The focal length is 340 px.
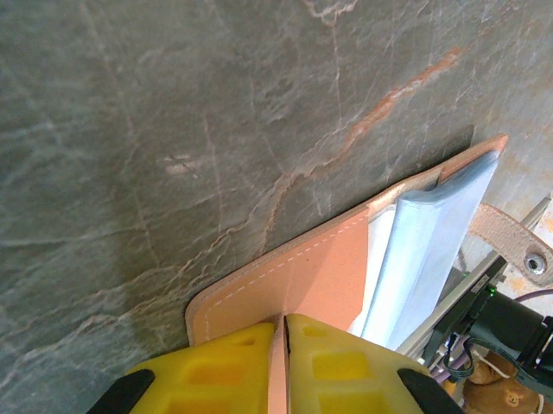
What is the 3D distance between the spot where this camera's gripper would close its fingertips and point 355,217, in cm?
3.9

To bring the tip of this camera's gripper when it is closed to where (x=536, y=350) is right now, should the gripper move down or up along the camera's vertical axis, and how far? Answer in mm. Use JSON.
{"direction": "down", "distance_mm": 108}

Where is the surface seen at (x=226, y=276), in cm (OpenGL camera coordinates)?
(-1.0, -1.5, -7.5)

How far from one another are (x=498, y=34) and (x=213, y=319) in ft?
0.43

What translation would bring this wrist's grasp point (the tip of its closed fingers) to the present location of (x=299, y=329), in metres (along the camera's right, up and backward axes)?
(0.005, 0.006, 0.014)

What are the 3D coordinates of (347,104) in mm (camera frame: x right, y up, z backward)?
(17, 23, -77)

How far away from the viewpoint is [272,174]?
0.07 m

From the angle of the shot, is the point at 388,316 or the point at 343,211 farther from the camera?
the point at 388,316

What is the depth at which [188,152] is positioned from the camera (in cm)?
5.4

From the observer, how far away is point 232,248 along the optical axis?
72 mm

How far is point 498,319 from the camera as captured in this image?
0.37 meters

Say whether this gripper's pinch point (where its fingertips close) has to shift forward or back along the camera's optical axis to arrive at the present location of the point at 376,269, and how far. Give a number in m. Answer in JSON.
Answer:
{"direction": "forward", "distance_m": 0.033}

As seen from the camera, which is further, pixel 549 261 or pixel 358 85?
pixel 549 261

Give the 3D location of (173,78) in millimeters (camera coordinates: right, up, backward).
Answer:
(-14, 18, -47)

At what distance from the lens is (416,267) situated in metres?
0.13

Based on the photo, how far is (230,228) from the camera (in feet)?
0.23

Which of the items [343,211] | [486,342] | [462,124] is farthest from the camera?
[486,342]

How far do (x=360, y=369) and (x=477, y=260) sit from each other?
1.161ft

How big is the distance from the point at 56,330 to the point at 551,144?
390 mm

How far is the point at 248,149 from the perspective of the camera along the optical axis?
0.06 metres

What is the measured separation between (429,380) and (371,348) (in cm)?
1.3

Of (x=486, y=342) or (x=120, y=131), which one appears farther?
(x=486, y=342)

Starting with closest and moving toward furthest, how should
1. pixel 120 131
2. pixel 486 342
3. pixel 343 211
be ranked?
pixel 120 131, pixel 343 211, pixel 486 342

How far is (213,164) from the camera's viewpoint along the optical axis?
5.9 centimetres

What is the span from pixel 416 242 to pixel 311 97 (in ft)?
0.24

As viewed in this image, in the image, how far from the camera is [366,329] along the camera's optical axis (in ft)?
0.48

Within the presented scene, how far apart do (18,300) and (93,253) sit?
0.01m
